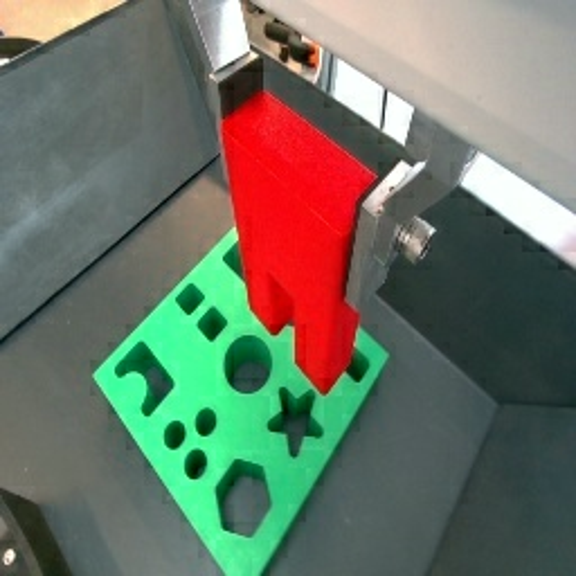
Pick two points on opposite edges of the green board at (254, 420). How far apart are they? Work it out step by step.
Physical size: about 23.4 cm
Edges: (135, 328), (320, 472)
Size in pixels = sqrt((320 - 135)^2 + (472 - 328)^2) = 234 px
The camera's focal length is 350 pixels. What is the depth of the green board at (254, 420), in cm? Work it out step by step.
Distance from the camera = focal length * physical size / size in pixels = 350 * 23.4 / 234 = 35.0 cm
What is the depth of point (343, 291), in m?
0.134
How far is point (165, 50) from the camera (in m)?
0.550
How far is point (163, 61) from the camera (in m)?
0.548
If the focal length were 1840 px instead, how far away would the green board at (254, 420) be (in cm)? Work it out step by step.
Distance from the camera = focal length * physical size / size in pixels = 1840 * 23.4 / 234 = 184.0 cm
